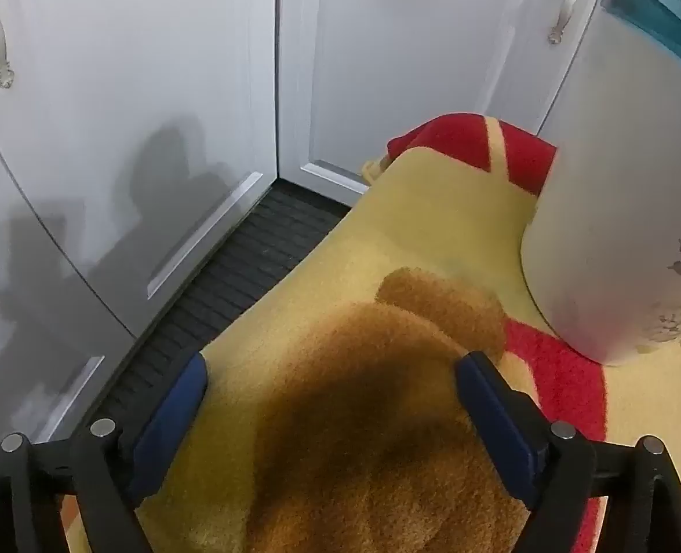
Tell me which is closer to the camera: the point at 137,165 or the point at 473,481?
the point at 473,481

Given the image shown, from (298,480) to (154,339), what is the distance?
1.889ft

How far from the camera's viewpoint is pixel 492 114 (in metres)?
0.45

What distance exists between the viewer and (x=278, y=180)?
31.30 inches

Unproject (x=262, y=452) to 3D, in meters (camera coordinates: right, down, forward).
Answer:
(-0.020, 0.046, 0.084)

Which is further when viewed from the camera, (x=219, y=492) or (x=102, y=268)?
(x=102, y=268)

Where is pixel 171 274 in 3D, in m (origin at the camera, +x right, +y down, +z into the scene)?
(-0.277, -0.002, 0.539)

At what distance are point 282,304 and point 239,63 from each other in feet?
1.63

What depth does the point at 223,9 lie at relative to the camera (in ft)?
1.17

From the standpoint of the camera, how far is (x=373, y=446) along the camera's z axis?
8.9 cm

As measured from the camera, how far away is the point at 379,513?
0.258ft

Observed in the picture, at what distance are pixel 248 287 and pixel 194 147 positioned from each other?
0.916 ft

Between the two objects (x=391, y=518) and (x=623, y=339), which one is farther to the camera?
(x=623, y=339)

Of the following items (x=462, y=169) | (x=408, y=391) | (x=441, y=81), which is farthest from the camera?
(x=441, y=81)

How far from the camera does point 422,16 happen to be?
0.38 meters

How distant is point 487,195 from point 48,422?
0.58 m

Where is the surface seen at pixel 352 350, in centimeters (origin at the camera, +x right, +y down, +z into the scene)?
(0.3, 2.1, 10.2)

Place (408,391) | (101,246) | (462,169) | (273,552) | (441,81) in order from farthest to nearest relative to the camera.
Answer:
(441,81) → (101,246) → (462,169) → (408,391) → (273,552)

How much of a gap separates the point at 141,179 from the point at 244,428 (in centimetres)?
41.7

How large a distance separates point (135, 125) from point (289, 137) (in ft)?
1.21

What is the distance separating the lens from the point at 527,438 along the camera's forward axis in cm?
6.5

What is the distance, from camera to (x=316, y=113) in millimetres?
598

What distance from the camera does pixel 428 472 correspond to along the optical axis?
8.6 centimetres
